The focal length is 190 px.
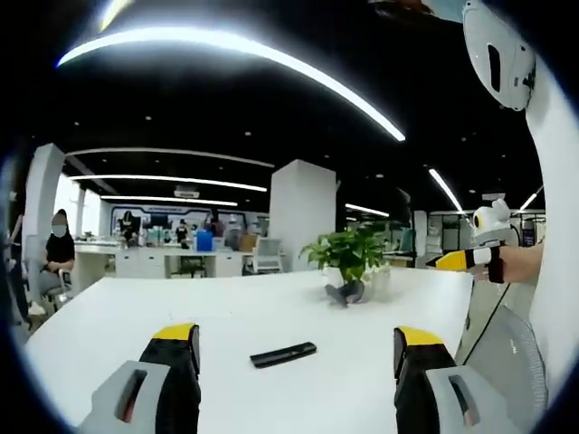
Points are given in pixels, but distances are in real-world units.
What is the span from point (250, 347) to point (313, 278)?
0.848 meters

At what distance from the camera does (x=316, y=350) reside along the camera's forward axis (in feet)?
1.255

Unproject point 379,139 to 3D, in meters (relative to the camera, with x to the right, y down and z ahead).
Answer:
(1.195, -1.407, 2.441)

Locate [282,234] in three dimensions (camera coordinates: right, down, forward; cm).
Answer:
(-29.8, 2.0, 333.8)

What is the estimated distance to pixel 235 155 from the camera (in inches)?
126.27

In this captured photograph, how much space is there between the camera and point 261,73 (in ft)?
4.443

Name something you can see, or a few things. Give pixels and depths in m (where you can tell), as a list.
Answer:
- white counter (135, 312)
- black remote control (282, 353): 0.350 m

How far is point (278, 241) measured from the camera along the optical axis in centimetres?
287.1

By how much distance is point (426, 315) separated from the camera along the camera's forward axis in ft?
1.694

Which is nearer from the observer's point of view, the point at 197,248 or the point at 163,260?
the point at 163,260

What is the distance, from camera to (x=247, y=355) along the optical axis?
1.135 ft

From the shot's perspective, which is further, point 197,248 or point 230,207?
point 230,207

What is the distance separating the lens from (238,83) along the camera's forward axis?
145.7cm

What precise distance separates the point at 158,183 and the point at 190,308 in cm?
502.7

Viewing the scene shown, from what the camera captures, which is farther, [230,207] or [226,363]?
[230,207]

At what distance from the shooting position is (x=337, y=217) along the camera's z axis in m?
3.817

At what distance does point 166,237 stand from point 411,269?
16.223ft

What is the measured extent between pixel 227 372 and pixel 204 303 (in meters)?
0.416
